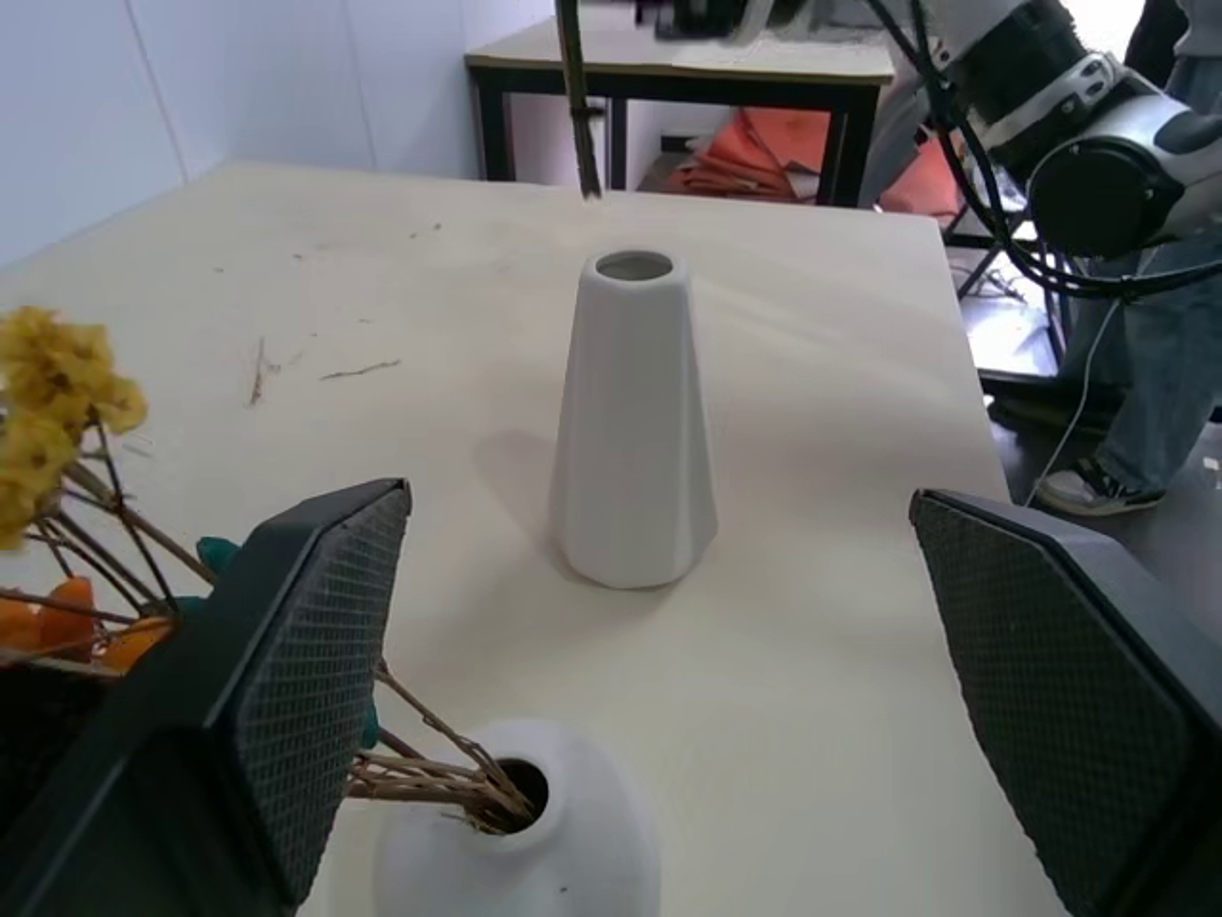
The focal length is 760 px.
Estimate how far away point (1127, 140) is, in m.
0.326
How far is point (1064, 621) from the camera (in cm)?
7.2
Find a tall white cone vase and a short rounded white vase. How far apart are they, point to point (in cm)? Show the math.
Tall white cone vase: at (634, 514), depth ≈ 31.0 cm
Short rounded white vase: at (587, 860), depth ≈ 16.7 cm
Offset across the image ≈ 6.9 cm
Depth offset = 31.0 − 16.7 = 14.3 cm
Distance = √(offset across the image² + depth offset²) = √(6.9² + 14.3²) = 15.9 cm
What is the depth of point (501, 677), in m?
0.296
